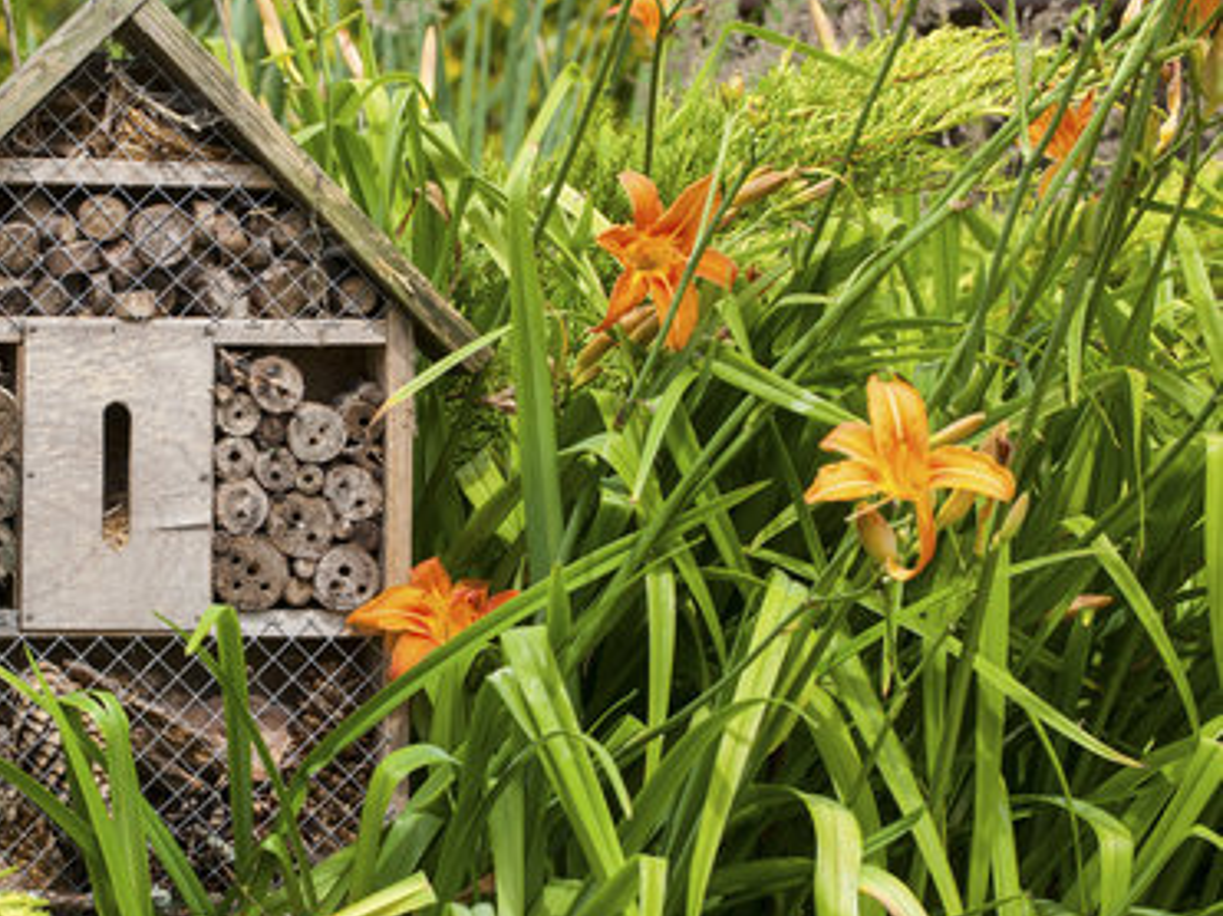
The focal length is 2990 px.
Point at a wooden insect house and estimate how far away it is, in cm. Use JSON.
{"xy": [107, 446], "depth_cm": 174.3}
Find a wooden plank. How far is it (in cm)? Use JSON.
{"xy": [397, 489], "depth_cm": 168.2}
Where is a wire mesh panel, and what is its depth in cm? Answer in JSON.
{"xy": [34, 743], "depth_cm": 167.3}
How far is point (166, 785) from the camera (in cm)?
168.8
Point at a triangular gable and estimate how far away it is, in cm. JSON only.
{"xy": [123, 149], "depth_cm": 165.9}
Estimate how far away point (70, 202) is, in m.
1.661
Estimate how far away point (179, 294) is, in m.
1.669
